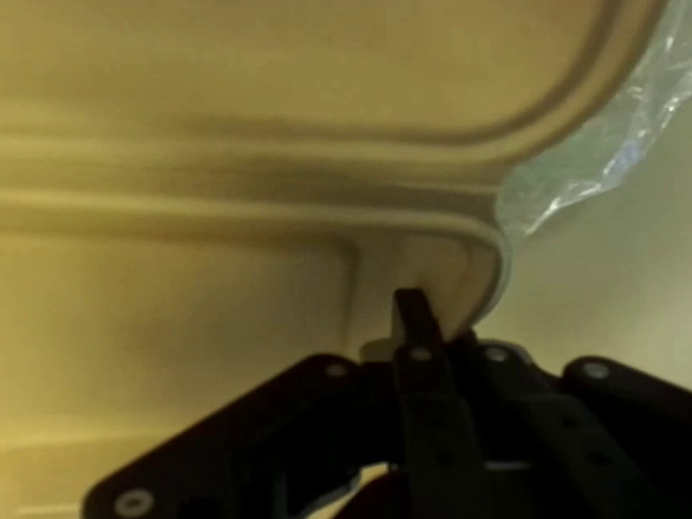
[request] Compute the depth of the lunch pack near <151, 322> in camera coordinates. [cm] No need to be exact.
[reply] Roughly 21 cm.
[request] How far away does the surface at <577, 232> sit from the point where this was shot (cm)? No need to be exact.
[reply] Close to 28 cm.
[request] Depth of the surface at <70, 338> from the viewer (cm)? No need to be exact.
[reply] 20 cm or so.
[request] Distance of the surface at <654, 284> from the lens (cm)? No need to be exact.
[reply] 32 cm from the camera.
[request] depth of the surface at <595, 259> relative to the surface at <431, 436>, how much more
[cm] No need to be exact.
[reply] Estimated 20 cm.
